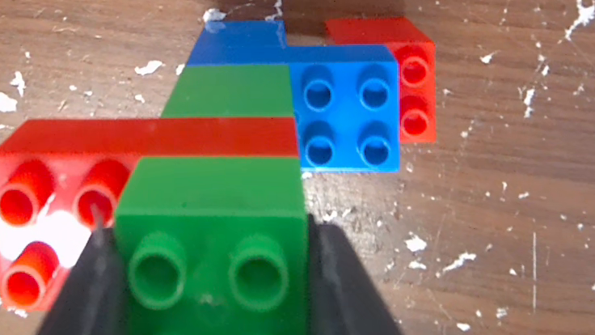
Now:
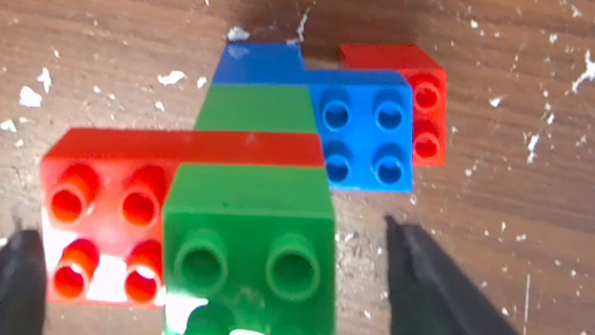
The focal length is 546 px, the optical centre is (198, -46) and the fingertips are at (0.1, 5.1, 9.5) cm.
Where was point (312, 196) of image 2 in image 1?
[278, 192]
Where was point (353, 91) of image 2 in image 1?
[336, 69]
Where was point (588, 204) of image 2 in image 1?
[590, 154]
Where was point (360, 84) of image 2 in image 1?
[343, 61]
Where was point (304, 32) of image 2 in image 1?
[282, 7]
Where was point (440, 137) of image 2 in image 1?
[429, 112]
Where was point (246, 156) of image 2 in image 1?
[212, 146]
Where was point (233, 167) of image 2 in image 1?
[197, 160]
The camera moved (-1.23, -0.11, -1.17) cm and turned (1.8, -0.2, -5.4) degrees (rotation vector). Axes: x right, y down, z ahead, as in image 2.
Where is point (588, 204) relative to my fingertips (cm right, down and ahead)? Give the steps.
Same point in image 1: (590, 154)
Lens distortion: small, but non-square pixels can throw off triangulation
Depth ≈ 21.5 cm
Right of the camera ≈ 15.3 cm
Down from the camera ≈ 9.2 cm
From the fingertips = (right, down, depth) - fingertips = (15.3, 9.2, 21.5) - (0.1, 5.1, 9.5) = (15.2, 4.1, 12.0) cm
Is that point where the fingertips would close? no
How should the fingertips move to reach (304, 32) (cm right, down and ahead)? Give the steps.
Same point in image 1: (282, 7)
Lens distortion: small
With the camera's turn undone = (282, 7) rotated by (-1.8, 0.2, 5.4) degrees = (278, 32)
Parallax in x = 278 - 304 = -26 px
Pixels from centre = 278 - 198 = 80 px
Depth = (focal length · move right - pixels from centre · move ahead) / parallax = (546 · (-1.23) - 80 · (-1.17)) / (-26) = (-671.58 - (-93.6)) / (-26) = -577.98 / (-26) = 22.2 cm
Right of the camera ≈ 4.3 cm
Down from the camera ≈ 3.0 cm
From the fingertips = (right, down, depth) - fingertips = (4.3, 3.0, 22.2) - (0.1, 5.1, 9.5) = (4.2, -2.1, 12.7) cm
Is that point where the fingertips would close? no
